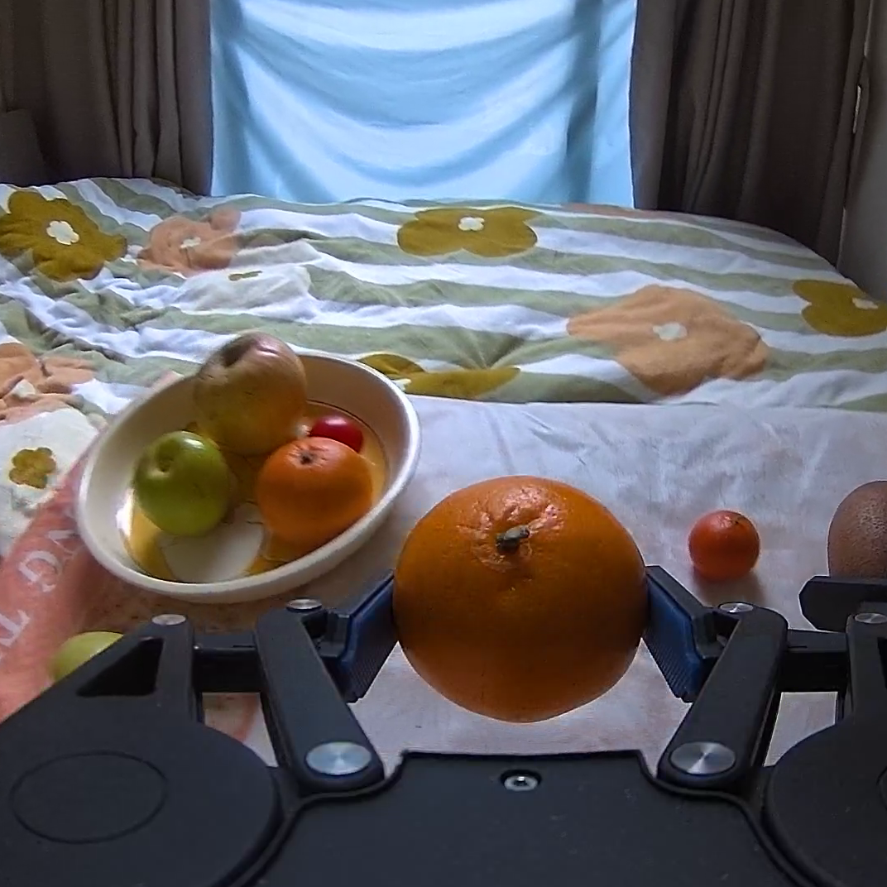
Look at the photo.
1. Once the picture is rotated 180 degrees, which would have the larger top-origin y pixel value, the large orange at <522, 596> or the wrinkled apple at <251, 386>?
The wrinkled apple.
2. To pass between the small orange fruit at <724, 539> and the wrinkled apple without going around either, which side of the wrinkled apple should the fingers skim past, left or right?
Right.
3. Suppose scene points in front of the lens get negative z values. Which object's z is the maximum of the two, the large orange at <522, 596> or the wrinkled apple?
The large orange.
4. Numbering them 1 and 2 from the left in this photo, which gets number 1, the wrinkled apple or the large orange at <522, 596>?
The wrinkled apple.
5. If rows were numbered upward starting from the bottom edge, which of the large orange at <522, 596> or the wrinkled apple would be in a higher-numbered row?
The wrinkled apple.
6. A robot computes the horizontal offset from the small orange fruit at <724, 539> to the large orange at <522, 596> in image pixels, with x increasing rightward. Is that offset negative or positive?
Negative.
